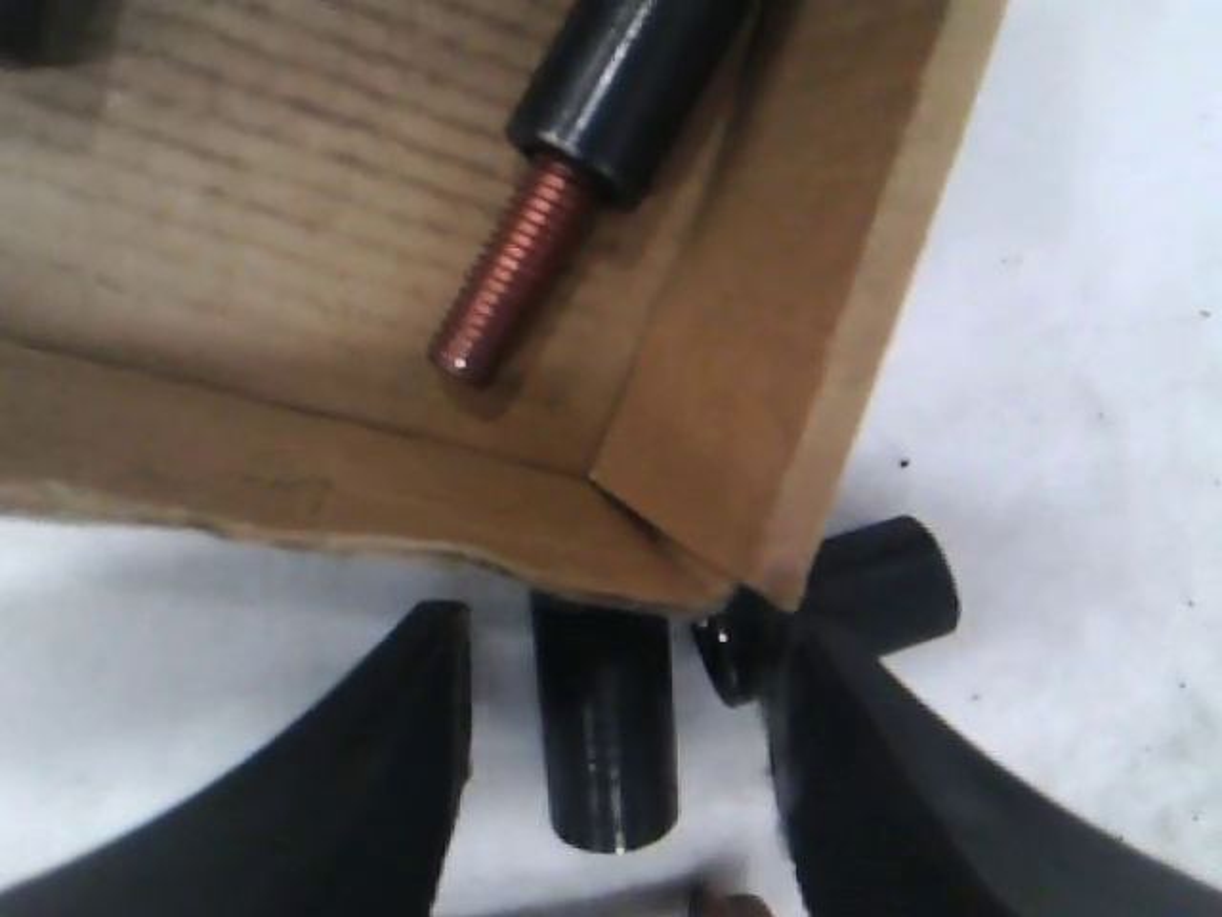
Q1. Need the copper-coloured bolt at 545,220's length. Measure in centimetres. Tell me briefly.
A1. Around 2.7 centimetres long.

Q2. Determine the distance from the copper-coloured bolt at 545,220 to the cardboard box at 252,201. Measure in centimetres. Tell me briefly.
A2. Estimated: 3.4 centimetres.

